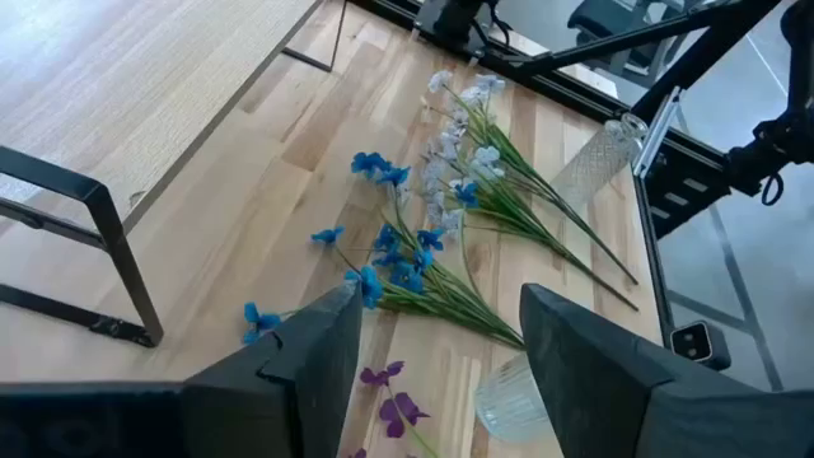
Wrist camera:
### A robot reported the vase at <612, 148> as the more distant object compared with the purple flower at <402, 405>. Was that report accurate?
yes

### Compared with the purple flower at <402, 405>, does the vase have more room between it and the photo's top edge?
no

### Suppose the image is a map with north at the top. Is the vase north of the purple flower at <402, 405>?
yes

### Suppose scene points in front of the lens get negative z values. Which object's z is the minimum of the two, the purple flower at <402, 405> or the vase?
the vase

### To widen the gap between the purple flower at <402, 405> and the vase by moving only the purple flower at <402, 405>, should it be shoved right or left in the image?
left

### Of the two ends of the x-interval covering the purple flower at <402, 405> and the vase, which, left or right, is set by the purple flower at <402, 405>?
left

